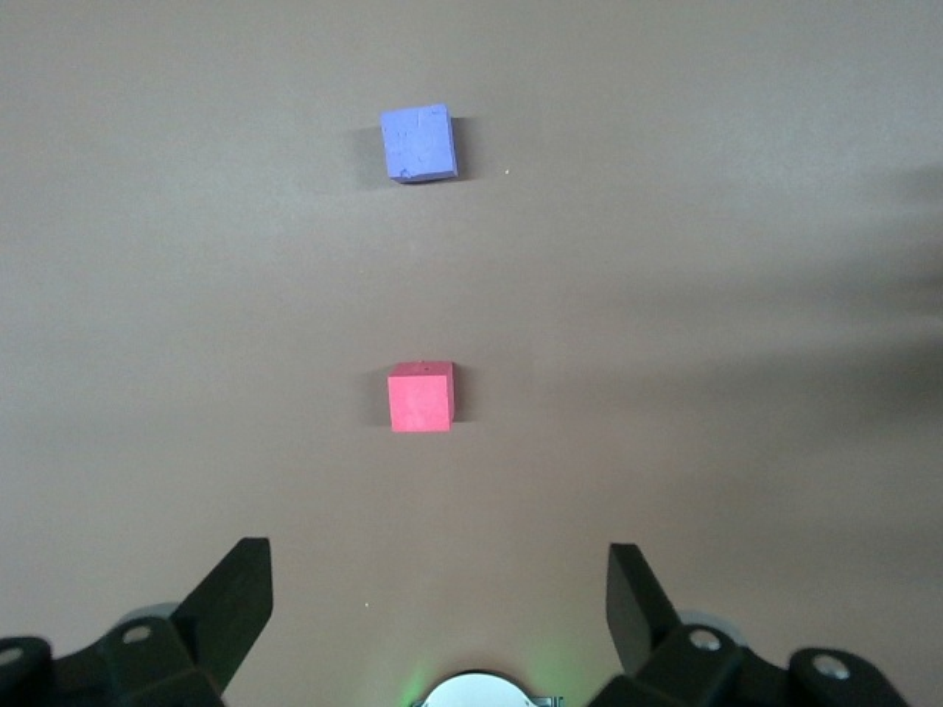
Measured left/right from the fingertips, the red-pink cube at column 420, row 398 sits 4.6 cm to the left.
From the hand camera's perspective, the purple-blue cube at column 417, row 143 is offset from the gripper centerline by 22.8 cm up.
Along the tool axis, the purple-blue cube at column 417, row 143 sits beyond the tool tip by 37.9 cm.
To be level with the red-pink cube at column 420, row 398, the gripper must still advance 41.3 cm.
With respect to the fingers, the purple-blue cube at column 417, row 143 is located on the left.
